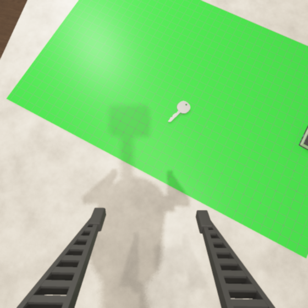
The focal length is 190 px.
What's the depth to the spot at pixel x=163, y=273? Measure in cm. 34.0cm
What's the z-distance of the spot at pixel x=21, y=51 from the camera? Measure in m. 0.426m
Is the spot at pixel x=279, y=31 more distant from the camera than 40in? no
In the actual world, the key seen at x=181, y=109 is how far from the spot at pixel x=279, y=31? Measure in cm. 31.0cm
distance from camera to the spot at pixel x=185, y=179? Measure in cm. 37.1cm
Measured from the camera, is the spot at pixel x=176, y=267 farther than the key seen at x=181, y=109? no
